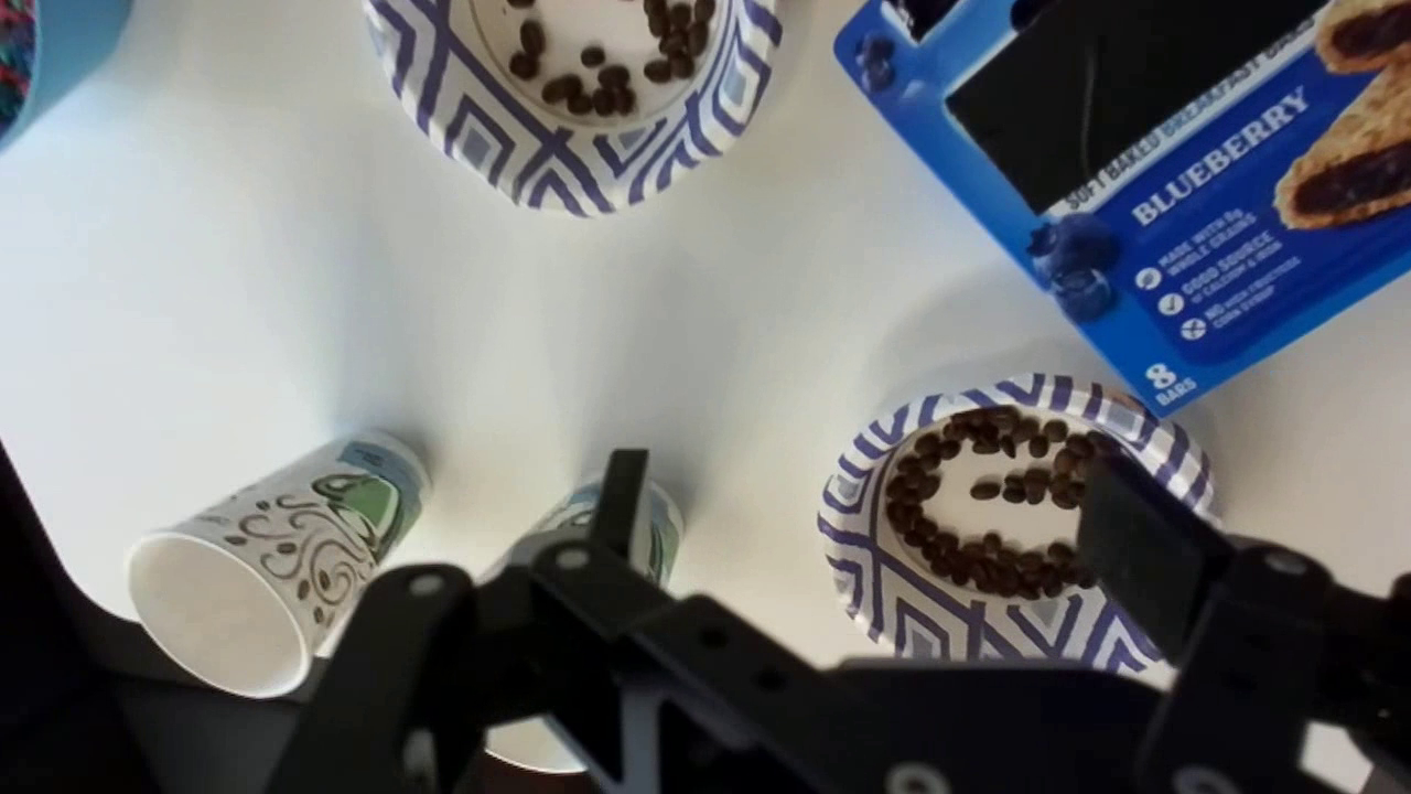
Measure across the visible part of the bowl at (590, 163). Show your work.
True span ≈ 12.9 cm
Edge pixels: (405, 108), (754, 108)
Span in pixels = 754 - 405 = 349 px
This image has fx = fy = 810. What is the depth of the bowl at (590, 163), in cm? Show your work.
Distance = focal length * true span / span in pixels = 810 * 12.9 / 349 = 29.9 cm
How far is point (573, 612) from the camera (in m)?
0.104
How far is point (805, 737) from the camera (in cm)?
7.4
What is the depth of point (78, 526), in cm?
52.7
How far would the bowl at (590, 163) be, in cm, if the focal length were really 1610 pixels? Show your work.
Distance = focal length * true span / span in pixels = 1610 * 12.9 / 349 = 59.5 cm
